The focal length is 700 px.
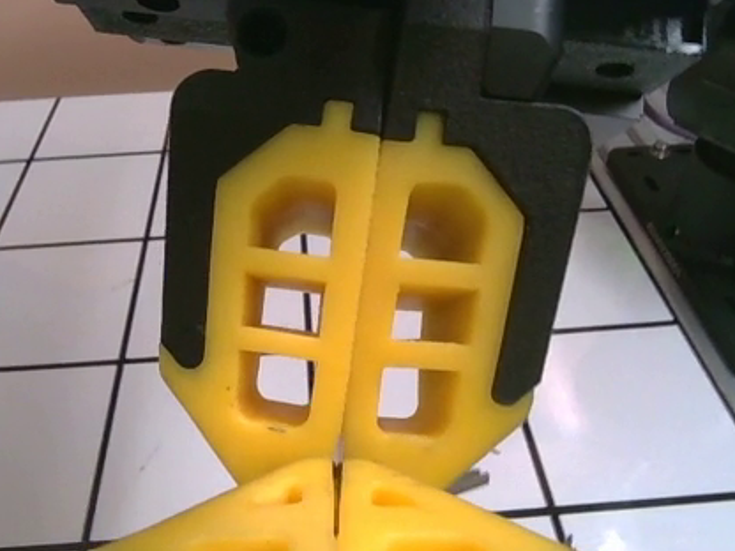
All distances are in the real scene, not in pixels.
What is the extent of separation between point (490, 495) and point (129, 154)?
35.3 cm

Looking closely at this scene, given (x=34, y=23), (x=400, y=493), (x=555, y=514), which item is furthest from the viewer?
(x=34, y=23)

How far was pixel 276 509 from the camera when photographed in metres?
0.078

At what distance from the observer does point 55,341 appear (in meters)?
0.373

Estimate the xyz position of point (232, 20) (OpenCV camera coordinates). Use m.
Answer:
(-0.018, -0.033, 0.088)

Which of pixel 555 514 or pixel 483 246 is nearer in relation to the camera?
pixel 483 246

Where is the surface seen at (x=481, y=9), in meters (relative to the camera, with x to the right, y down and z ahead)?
(0.014, -0.032, 0.083)

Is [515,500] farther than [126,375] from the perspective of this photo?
No

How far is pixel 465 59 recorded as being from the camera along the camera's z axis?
0.275 ft

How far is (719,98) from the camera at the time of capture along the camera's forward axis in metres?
0.339

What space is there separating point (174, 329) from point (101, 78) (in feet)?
2.050

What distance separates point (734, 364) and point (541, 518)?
5.45 inches

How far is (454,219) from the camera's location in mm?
94

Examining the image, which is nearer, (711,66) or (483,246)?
(483,246)

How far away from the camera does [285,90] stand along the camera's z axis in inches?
3.34

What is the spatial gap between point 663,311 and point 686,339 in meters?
0.020

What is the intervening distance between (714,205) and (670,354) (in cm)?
8.7

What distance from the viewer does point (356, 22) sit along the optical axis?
3.38 inches

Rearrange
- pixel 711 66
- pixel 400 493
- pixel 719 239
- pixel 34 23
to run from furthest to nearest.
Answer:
1. pixel 34 23
2. pixel 719 239
3. pixel 711 66
4. pixel 400 493

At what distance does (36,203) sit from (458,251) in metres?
0.438

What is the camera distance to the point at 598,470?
0.323m

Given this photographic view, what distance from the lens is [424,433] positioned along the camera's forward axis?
9.7cm

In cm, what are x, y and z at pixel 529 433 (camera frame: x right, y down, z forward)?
(7.5, 7.4, 33.7)
